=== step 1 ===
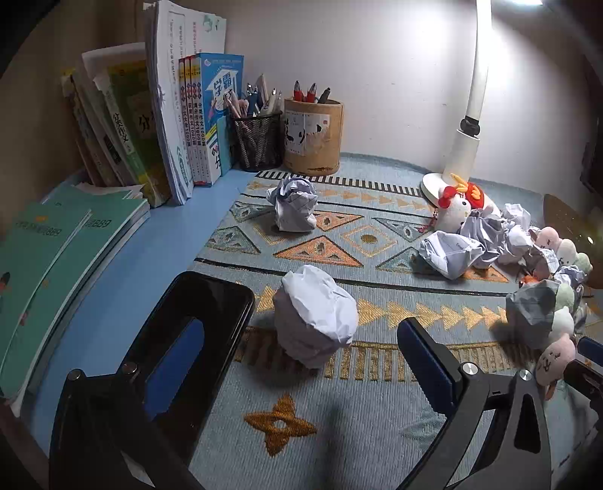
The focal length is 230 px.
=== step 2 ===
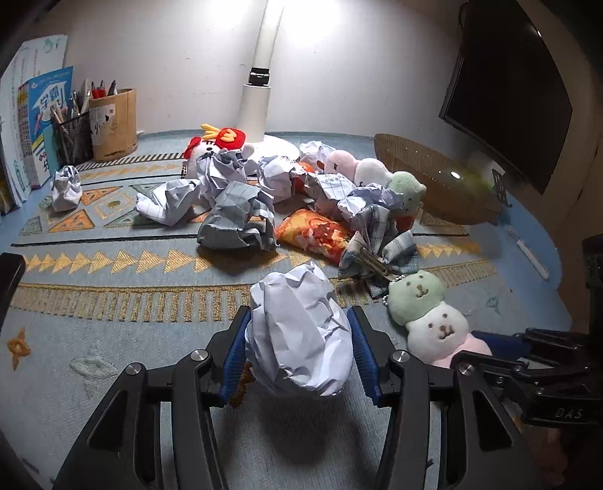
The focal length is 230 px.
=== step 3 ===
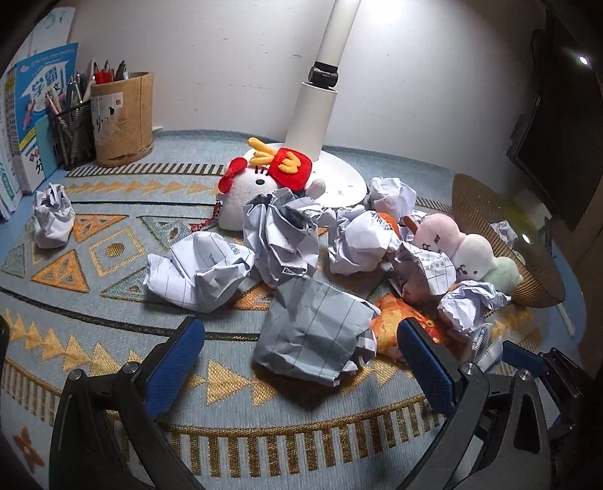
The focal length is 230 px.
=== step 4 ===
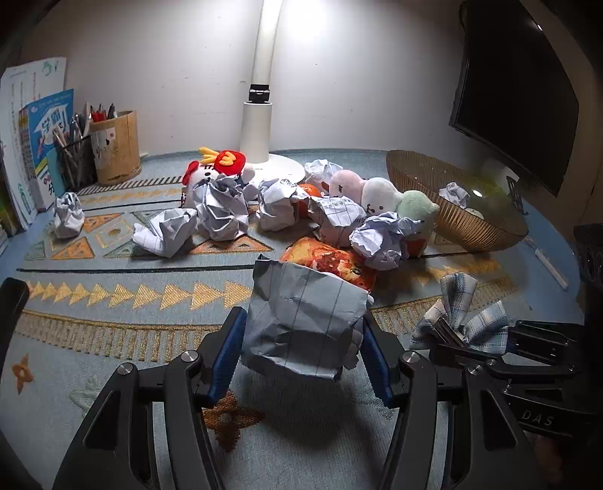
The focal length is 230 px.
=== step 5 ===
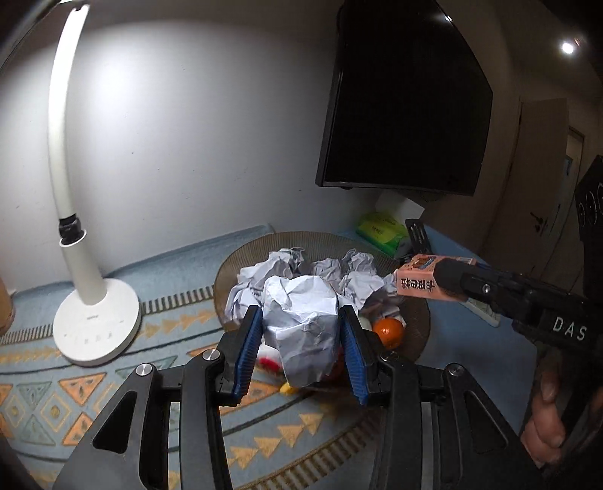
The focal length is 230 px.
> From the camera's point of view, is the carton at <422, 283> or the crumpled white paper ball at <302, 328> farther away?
carton
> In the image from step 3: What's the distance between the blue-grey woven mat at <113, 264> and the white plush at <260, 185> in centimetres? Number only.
13.6
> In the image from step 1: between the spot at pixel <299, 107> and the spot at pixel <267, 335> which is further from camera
spot at pixel <299, 107>
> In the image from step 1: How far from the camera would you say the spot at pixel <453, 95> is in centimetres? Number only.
28.1
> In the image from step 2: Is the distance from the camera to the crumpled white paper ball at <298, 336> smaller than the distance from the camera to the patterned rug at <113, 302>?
yes
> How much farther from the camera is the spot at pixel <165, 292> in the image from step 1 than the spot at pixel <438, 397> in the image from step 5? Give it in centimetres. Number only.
11.3
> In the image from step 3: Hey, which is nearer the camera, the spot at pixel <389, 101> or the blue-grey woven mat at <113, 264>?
blue-grey woven mat at <113, 264>
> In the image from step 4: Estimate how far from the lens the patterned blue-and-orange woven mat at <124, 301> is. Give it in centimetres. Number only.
15.1
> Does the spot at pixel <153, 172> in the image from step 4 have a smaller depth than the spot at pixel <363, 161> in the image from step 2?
no
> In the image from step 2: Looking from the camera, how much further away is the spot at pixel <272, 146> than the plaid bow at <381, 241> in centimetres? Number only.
17.1
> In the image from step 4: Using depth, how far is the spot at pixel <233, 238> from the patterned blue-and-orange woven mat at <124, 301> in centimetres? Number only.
12.2
